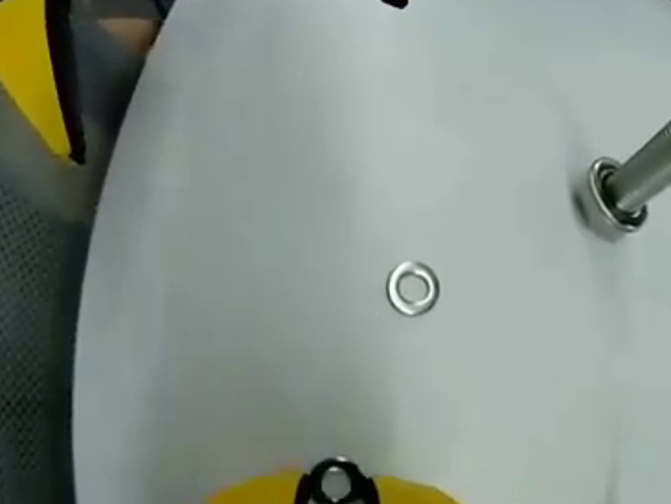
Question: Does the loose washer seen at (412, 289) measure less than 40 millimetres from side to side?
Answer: Yes.

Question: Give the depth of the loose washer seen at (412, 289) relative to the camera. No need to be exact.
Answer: Roughly 135 millimetres.

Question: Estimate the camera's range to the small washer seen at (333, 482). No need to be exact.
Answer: Roughly 121 millimetres.

